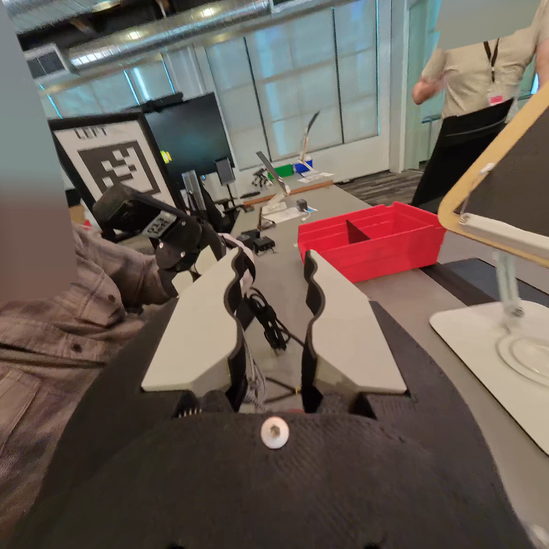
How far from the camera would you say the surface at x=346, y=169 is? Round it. 4.95 metres.
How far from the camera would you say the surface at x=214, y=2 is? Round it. 3.28 metres.
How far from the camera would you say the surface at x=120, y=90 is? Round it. 4.13 metres.
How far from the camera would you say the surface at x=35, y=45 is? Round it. 3.37 metres.
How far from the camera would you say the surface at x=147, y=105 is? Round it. 3.04 metres.
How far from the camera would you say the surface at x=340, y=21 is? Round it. 3.93 metres.
